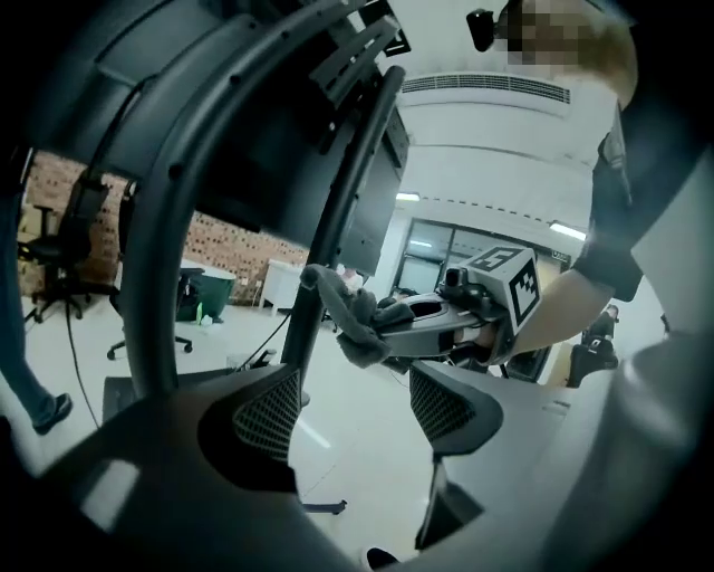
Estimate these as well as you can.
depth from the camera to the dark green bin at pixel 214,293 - 158 cm.
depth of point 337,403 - 116 cm.
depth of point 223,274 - 174 cm.
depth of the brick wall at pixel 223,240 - 191 cm.
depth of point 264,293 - 263 cm.
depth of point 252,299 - 252 cm.
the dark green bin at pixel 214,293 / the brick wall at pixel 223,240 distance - 79 cm.
